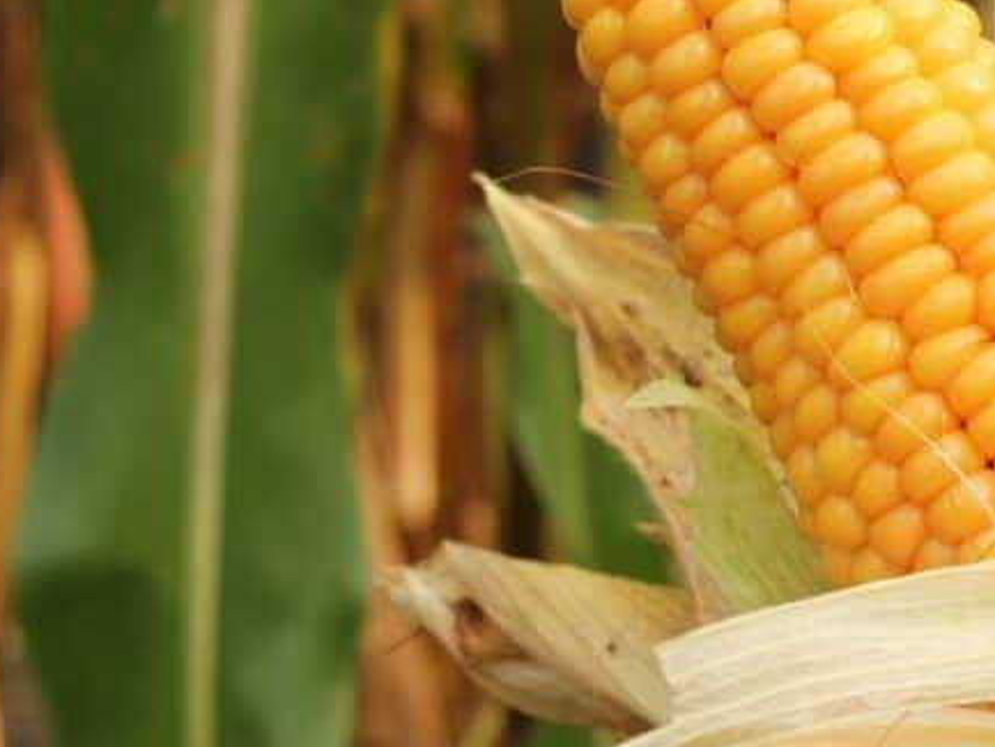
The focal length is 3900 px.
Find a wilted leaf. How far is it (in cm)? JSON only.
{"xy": [196, 396], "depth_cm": 97.8}
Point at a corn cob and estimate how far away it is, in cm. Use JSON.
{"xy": [851, 178], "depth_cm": 59.8}
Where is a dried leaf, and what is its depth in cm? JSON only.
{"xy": [548, 633], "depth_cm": 64.7}
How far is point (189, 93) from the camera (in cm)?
98.9
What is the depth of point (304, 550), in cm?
97.8
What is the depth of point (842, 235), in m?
0.60
